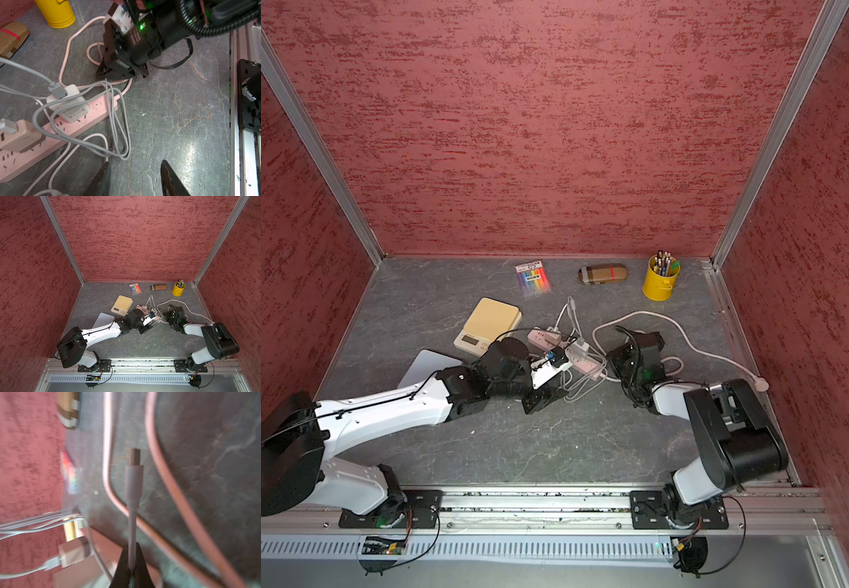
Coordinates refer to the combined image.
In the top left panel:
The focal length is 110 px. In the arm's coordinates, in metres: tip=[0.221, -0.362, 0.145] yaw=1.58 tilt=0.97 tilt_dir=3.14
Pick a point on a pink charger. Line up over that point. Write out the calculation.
Pink charger: pixel (17, 139)
Spot straight below the gripper: (134, 167)
Gap right in the image ≈ -0.171 m
Gap up in the image ≈ 0.034 m
Image right, in the arm's axes = (cos(yaw), sin(yaw)) = (cos(1.58), sin(1.58)) = (-0.009, 1.000)
Image up, in the arm's axes = (-sin(yaw), cos(yaw)) = (-1.000, -0.009)
Move = gap right * image right + gap up * image up = -0.171 * (-0.009, 1.000) + 0.034 * (-1.000, -0.009) = (-0.032, -0.171) m
Target = tip + move = (0.221, -0.362) + (-0.032, -0.171) = (0.189, -0.533) m
Distance to move = sqrt((-0.032)^2 + (-0.171)^2) = 0.174 m
Already lined up (within 0.02 m)? 0.174 >= 0.02, so no
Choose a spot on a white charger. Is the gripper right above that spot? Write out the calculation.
White charger: pixel (69, 104)
Spot straight below the gripper: (134, 167)
Gap right in the image ≈ -0.101 m
Gap up in the image ≈ 0.081 m
Image right, in the arm's axes = (cos(yaw), sin(yaw)) = (cos(1.58), sin(1.58)) = (-0.009, 1.000)
Image up, in the arm's axes = (-sin(yaw), cos(yaw)) = (-1.000, -0.009)
Move = gap right * image right + gap up * image up = -0.101 * (-0.009, 1.000) + 0.081 * (-1.000, -0.009) = (-0.080, -0.102) m
Target = tip + move = (0.221, -0.362) + (-0.080, -0.102) = (0.141, -0.464) m
Distance to move = sqrt((-0.080)^2 + (-0.102)^2) = 0.130 m
Lined up (within 0.02 m)? 0.130 >= 0.02, so no
